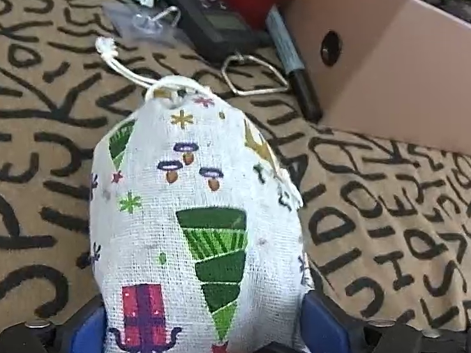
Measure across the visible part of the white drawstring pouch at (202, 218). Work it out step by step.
True size ≈ 6.0 cm
Endpoints: (90, 219), (298, 218)
Size in pixels = sqrt((298 - 90)^2 + (219 - 218)^2) = 208 px
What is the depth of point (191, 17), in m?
0.328
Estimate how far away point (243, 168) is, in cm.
13.4
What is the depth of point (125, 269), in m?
0.116
